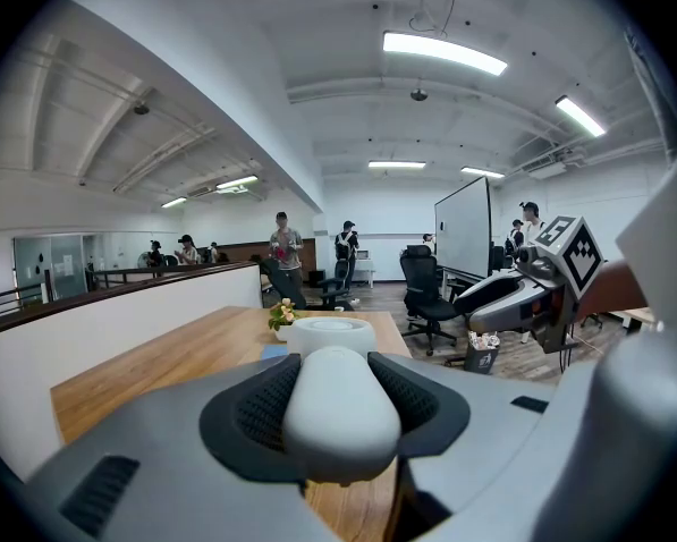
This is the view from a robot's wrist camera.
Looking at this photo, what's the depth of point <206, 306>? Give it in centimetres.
83.6 centimetres.
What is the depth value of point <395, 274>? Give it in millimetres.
4714 millimetres.
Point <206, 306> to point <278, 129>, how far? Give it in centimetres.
216.0 centimetres.
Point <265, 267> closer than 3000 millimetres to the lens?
Yep.
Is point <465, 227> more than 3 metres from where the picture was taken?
Nope.
